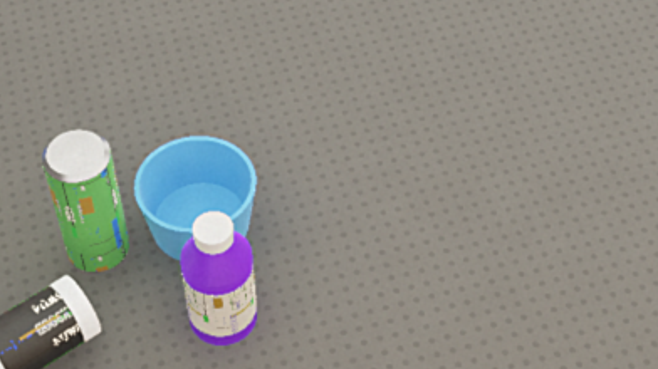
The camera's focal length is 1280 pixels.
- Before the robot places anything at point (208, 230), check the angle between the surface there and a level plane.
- 0°.
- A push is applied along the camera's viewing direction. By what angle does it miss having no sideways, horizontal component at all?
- 38°.
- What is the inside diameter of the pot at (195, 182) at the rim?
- 0.095m.
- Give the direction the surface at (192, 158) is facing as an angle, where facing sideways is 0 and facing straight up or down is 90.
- 8°.
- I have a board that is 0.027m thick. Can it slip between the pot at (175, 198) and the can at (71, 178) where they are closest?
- No.
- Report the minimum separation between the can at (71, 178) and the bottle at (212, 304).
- 0.075m.
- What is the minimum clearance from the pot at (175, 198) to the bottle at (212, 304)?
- 0.020m.
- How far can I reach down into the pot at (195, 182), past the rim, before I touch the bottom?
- 0.052m.
